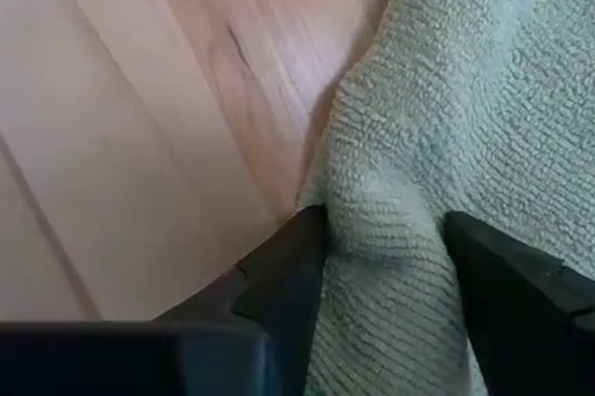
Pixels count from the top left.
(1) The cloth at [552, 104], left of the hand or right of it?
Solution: right
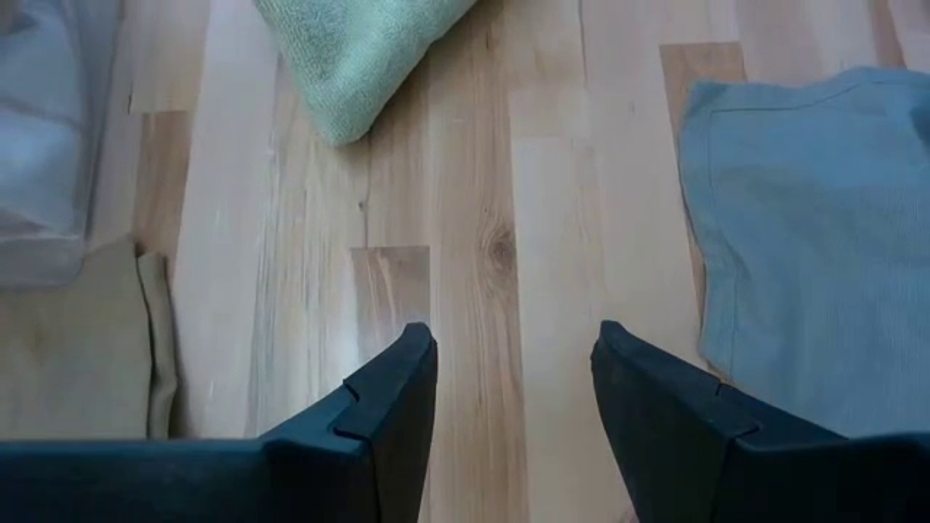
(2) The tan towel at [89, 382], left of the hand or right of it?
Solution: left
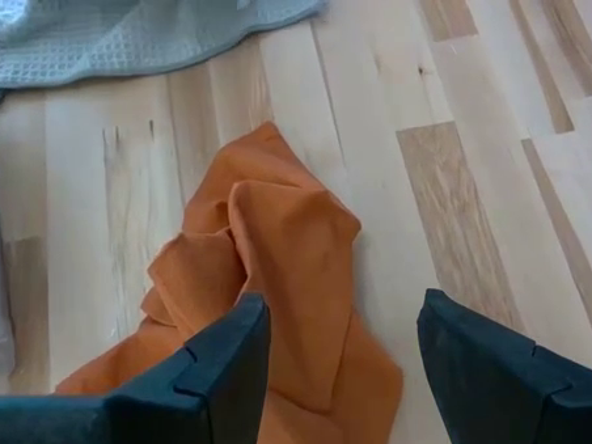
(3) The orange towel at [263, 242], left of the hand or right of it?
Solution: left
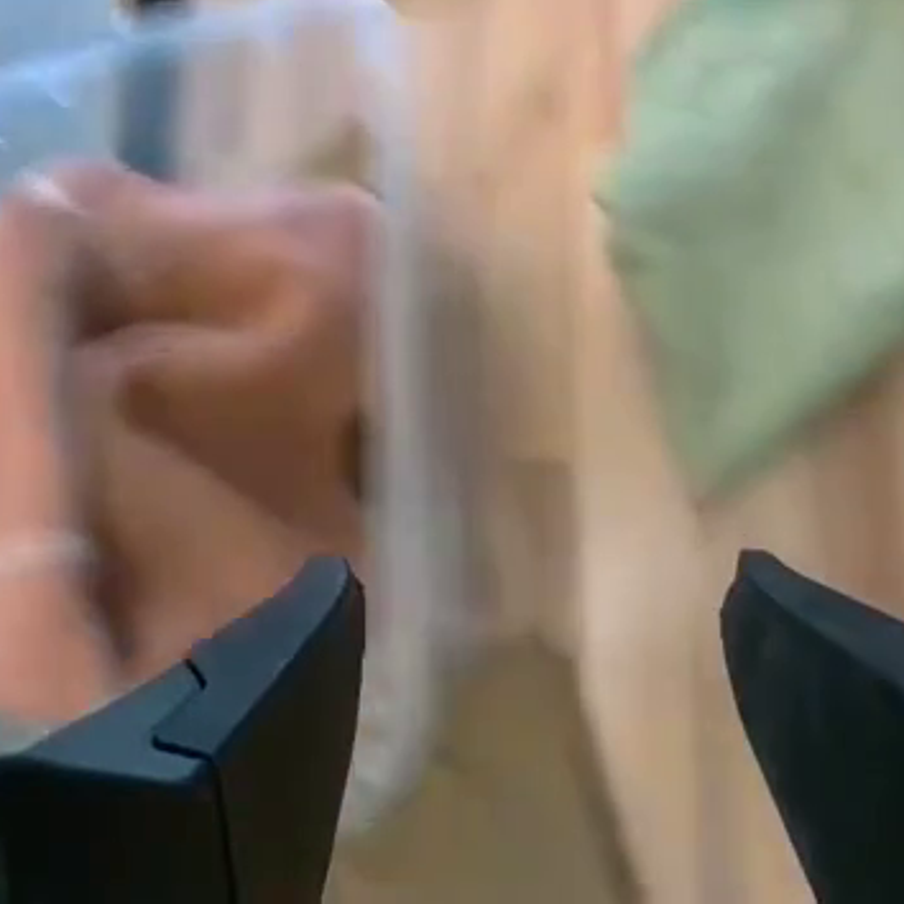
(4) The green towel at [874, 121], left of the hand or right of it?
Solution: right
